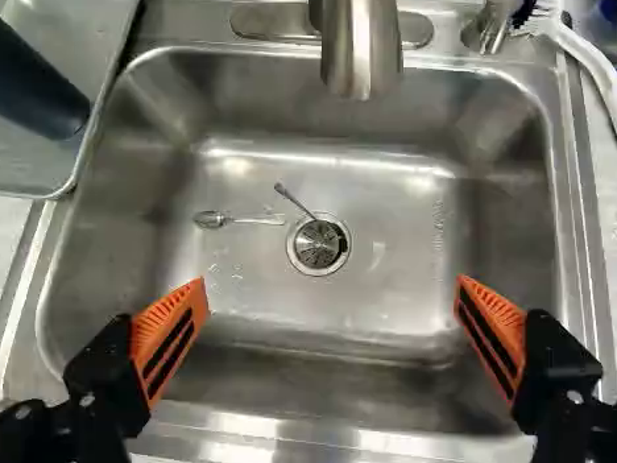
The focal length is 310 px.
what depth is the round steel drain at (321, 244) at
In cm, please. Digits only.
53.8
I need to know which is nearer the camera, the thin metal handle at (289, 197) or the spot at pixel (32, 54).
spot at pixel (32, 54)
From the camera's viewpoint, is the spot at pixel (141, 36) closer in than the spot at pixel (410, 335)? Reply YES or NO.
YES
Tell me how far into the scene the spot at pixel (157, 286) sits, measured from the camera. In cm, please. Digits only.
48.8
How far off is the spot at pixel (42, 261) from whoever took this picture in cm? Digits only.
38.3
